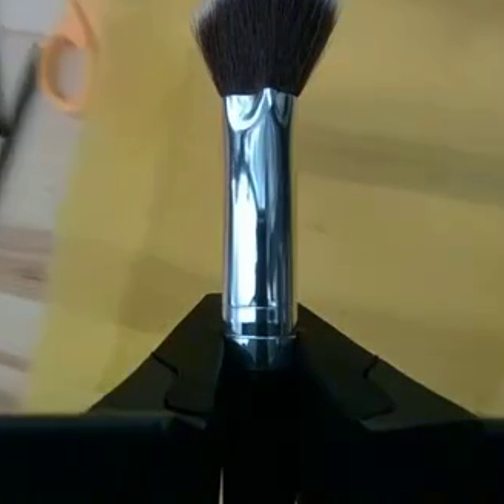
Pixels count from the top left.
What is the longest dimension of the silver ferrule at [258, 233] in centimetres? Reply in plain English. -> Probably 4.5 cm.
